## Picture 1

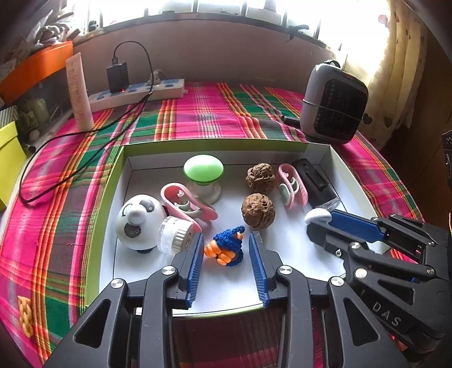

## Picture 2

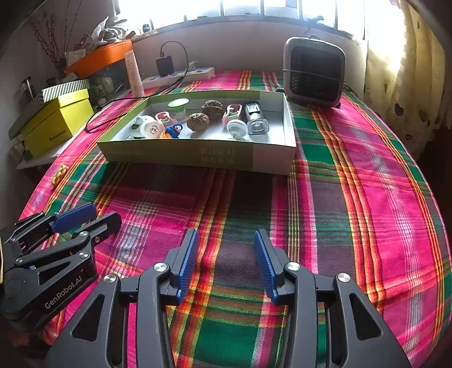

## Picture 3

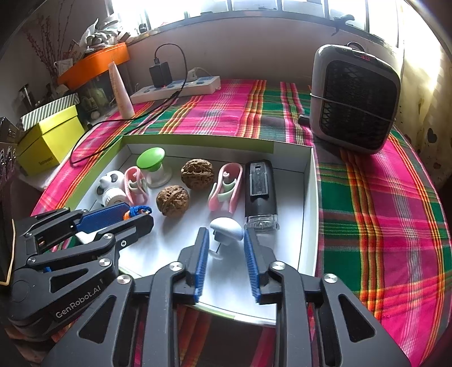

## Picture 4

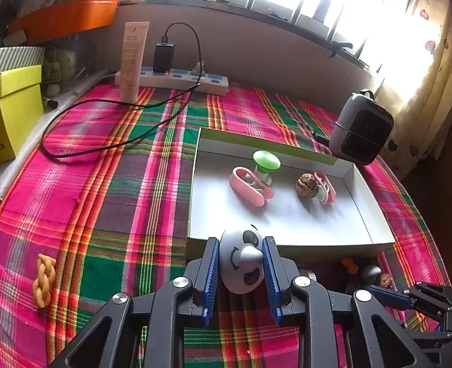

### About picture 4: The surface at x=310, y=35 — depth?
About 45.7 centimeters

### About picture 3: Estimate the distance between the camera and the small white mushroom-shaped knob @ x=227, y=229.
About 11.6 centimeters

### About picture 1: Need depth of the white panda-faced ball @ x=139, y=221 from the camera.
About 11.5 centimeters

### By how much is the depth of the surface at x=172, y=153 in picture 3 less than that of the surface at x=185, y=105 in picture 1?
7.9 centimeters

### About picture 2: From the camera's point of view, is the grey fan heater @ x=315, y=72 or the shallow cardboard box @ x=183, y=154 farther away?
The grey fan heater

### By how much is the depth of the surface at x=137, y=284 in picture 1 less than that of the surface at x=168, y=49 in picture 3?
33.0 centimeters

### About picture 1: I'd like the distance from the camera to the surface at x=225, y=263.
About 11.7 centimeters

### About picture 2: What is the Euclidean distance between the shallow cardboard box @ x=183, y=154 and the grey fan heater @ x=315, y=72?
About 26.9 centimeters

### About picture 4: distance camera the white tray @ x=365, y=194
About 24.1 centimeters

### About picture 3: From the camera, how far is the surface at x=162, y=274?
About 7.2 centimeters

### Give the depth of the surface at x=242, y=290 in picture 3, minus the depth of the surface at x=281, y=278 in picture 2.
4.0 centimeters

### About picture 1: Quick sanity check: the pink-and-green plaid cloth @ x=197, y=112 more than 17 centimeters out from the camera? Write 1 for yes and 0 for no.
1

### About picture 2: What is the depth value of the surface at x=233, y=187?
About 16.2 centimeters

